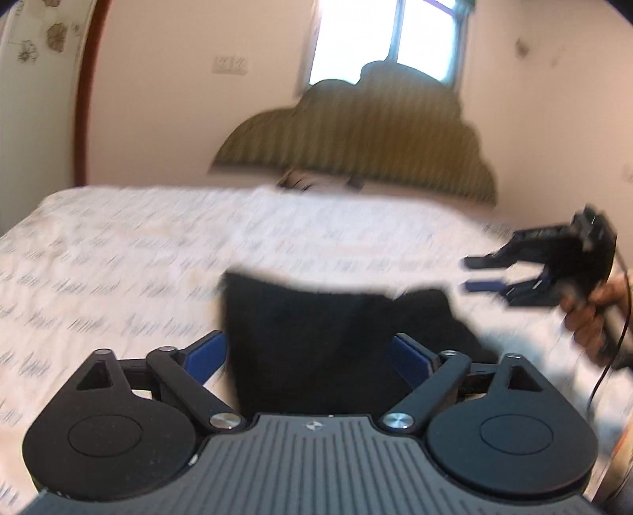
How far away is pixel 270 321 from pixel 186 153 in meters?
1.397

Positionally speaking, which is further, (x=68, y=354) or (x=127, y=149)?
(x=127, y=149)

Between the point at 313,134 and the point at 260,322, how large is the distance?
4.656 feet

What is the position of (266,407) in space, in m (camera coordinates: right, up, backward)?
(-0.031, -0.098, -0.191)

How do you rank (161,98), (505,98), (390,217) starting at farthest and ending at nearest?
(505,98) > (161,98) > (390,217)

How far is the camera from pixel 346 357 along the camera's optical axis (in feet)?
0.817

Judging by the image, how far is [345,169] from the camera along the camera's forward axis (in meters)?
1.604

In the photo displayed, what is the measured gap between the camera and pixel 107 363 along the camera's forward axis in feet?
0.248

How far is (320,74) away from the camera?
1.392 m

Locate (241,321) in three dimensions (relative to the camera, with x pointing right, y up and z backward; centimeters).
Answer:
(-6.4, -4.9, -26.2)

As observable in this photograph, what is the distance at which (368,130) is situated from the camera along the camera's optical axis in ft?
5.025

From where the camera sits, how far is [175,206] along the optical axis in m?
0.579

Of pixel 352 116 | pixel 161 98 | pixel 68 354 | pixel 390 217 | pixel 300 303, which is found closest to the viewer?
pixel 68 354

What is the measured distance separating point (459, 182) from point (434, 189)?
0.793 ft

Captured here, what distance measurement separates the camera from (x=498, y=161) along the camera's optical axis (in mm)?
1926

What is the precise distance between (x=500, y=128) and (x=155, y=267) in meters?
2.493

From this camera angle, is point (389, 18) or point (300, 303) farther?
point (389, 18)

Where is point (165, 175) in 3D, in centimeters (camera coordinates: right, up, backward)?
(-76.7, 48.5, -136.8)

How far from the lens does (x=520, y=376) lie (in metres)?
0.072

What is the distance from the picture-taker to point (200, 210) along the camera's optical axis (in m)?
0.578

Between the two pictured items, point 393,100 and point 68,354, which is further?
point 393,100

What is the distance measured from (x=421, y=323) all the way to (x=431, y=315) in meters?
0.022

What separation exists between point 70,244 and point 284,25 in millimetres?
1521
